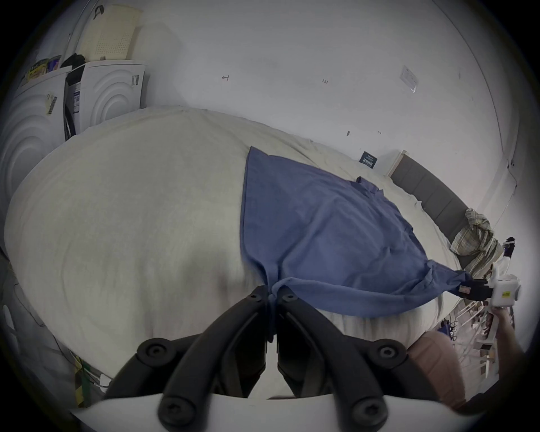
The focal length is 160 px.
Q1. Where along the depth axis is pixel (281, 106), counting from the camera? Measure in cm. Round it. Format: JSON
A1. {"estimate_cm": 93}

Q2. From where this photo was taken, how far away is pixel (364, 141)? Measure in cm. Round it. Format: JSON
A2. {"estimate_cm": 109}

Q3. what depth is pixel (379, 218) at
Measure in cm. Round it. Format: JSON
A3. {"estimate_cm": 40}

